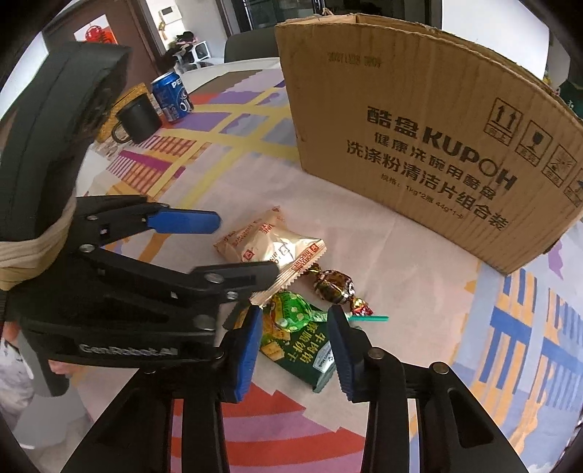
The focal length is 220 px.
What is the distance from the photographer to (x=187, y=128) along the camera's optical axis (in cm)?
33.5

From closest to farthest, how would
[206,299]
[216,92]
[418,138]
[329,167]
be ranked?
[206,299] → [418,138] → [329,167] → [216,92]

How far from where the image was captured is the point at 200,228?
16.2 centimetres

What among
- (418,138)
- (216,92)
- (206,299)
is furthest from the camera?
(216,92)

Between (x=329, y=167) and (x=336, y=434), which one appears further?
(x=329, y=167)

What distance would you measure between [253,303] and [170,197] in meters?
0.196

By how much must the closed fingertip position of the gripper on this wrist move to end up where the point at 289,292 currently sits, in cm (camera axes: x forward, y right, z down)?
(0.6, -0.4, -1.1)

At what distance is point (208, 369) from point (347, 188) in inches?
7.32

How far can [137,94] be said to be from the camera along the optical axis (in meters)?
0.504

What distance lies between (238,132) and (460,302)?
333 millimetres

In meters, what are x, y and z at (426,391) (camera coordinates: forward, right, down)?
(0.060, 0.048, 0.052)

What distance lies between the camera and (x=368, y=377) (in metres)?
0.068

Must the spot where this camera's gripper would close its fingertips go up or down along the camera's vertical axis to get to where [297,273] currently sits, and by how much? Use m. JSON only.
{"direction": "up", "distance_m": 0.022}

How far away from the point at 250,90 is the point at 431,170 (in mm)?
424

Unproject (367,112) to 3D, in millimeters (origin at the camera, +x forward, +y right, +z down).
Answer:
(117, 45, -87)

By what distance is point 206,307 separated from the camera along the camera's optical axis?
0.257ft

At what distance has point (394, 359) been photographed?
71 millimetres

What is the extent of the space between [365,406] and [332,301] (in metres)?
0.079

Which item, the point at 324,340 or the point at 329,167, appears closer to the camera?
the point at 324,340

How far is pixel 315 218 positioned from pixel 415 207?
0.284 feet

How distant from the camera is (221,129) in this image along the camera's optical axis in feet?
0.992

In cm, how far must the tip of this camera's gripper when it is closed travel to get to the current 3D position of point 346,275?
4.4

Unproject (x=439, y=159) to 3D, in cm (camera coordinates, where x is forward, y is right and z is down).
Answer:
(11.0, 9.0, -5.7)

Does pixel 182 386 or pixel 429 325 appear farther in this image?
pixel 429 325

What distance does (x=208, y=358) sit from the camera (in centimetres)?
7.0

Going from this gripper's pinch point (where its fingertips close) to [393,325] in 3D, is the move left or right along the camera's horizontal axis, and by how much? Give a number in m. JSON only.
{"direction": "right", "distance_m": 0.069}

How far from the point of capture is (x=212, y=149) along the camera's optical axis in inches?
10.87
